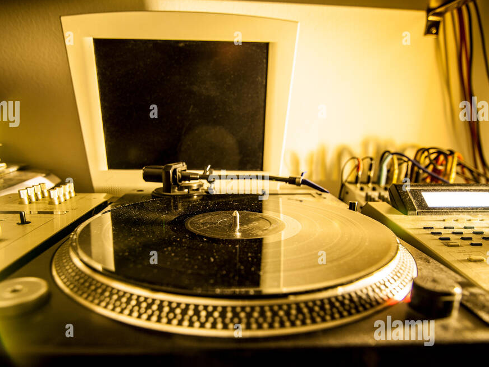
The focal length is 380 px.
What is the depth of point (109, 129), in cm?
58.8
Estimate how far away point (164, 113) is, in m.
0.593
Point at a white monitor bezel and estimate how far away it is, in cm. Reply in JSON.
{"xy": [175, 31], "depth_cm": 54.7}
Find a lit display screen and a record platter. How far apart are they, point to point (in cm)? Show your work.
Lit display screen: pixel (458, 199), depth: about 50.8 cm
Record platter: pixel (233, 264), depth: about 34.7 cm
Offset across the image: about 30.5 cm
Depth offset = 50.8 - 34.7 = 16.1 cm
Distance = sqrt(offset across the image^2 + depth offset^2) = sqrt(30.5^2 + 16.1^2) = 34.5 cm
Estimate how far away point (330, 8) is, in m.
0.674
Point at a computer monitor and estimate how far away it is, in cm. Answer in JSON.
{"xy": [179, 92], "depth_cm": 58.8}
